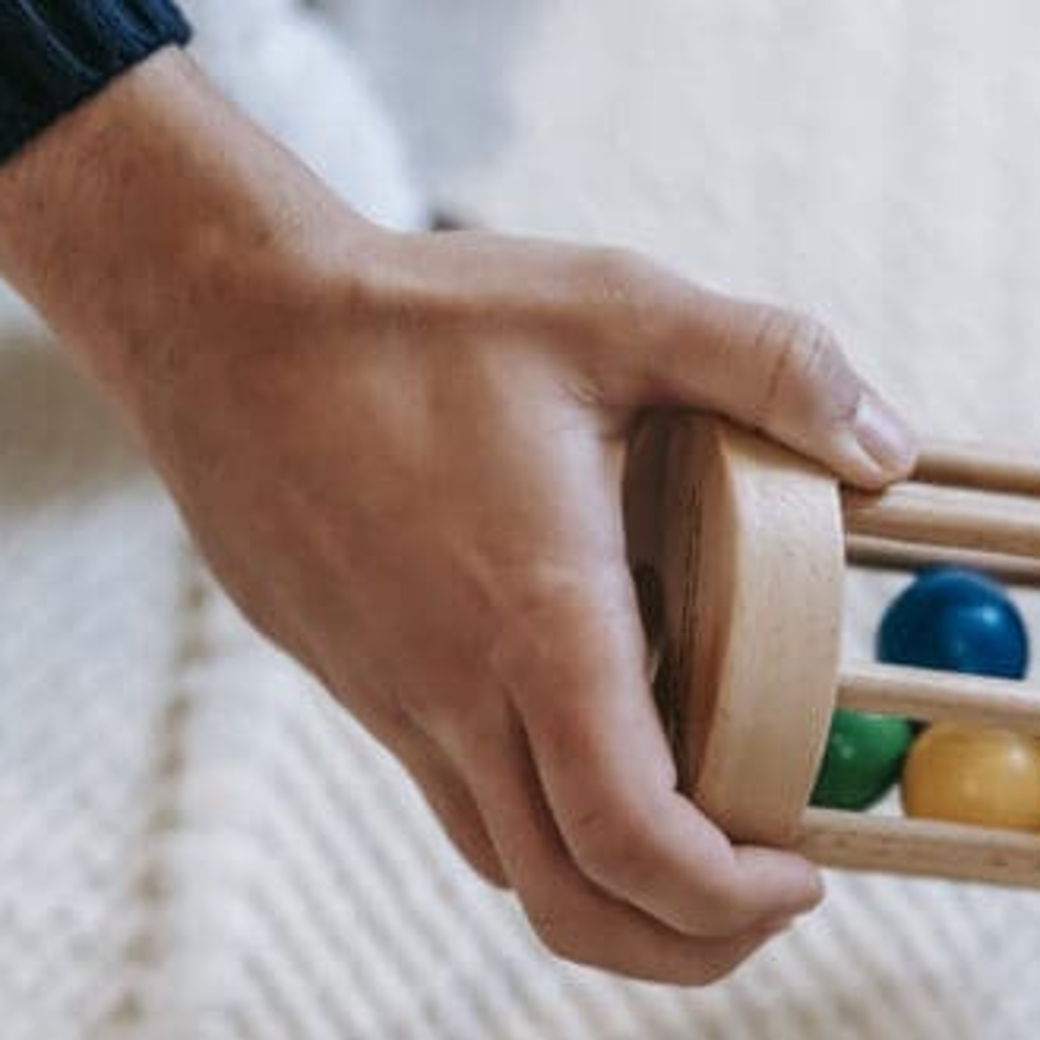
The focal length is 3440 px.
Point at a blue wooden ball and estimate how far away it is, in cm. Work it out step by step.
Pixel: (956, 627)
Endpoints: (883, 614), (1025, 640)
Apparent size = sqrt((1025 - 883)^2 + (640 - 614)^2) = 144 px
True size ≈ 2.5 cm
Distance = focal length * true size / apparent size = 3440 * 2.5 / 144 = 59.7 cm
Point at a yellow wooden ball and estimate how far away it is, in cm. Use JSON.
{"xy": [981, 779], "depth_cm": 56.9}
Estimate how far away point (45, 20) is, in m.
0.538
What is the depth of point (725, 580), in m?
0.521
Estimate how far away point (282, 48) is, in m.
0.678
